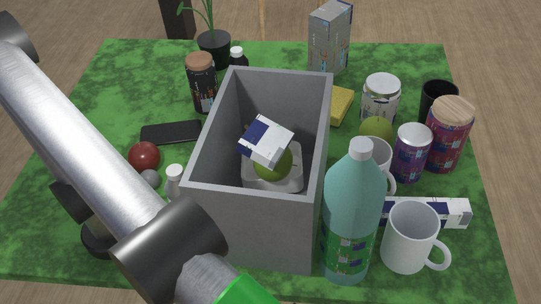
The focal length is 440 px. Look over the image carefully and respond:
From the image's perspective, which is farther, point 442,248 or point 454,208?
point 454,208

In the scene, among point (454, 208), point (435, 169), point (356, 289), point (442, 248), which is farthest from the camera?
point (435, 169)

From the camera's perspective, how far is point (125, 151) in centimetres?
100.0

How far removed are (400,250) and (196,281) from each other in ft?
1.386

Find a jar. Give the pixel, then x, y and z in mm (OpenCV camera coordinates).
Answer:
(380,96), at (238, -119, 939)

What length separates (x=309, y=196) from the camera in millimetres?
616

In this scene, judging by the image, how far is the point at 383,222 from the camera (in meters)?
0.821

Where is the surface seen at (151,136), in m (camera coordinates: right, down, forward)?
(-0.279, -0.036, 1.018)

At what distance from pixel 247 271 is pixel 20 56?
19.39 inches

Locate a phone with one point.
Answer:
(171,132)

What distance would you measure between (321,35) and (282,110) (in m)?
0.266

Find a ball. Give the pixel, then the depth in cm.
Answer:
[151, 177], 89.3 cm

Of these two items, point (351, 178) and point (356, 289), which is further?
point (356, 289)

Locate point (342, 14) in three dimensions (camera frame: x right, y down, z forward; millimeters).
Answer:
(171, -325, 1028)

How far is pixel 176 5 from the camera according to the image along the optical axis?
8.503ft

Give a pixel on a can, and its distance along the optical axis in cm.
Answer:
(410,152), 82.4 cm

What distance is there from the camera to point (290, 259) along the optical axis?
2.415 ft

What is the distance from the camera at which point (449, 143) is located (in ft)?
2.746

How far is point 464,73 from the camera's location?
2.504 metres

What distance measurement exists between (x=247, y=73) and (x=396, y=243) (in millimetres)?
408

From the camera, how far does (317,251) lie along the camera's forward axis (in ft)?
2.634
